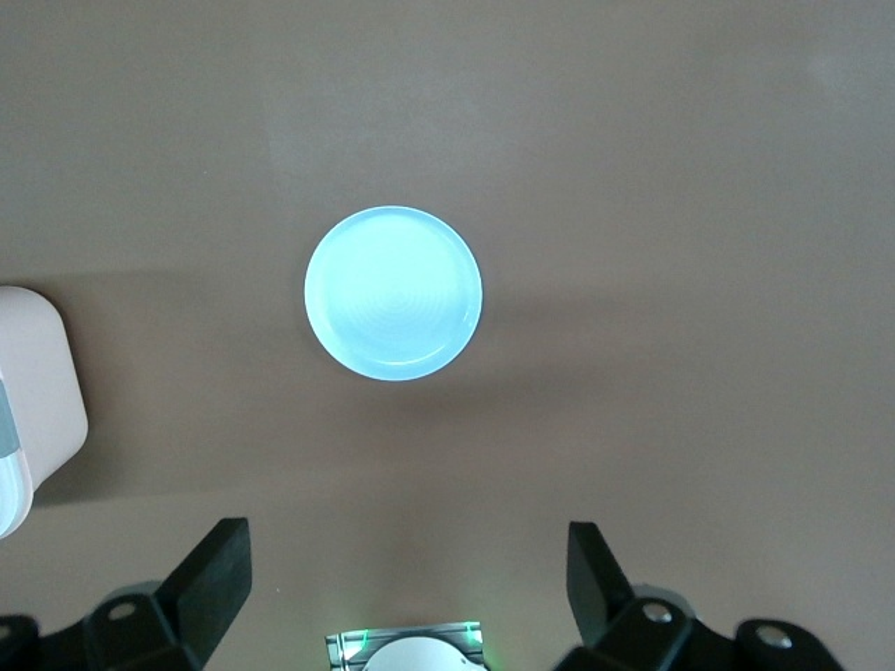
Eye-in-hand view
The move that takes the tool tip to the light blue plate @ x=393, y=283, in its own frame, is 46 mm to the left, 69 mm up and 421 mm forward.
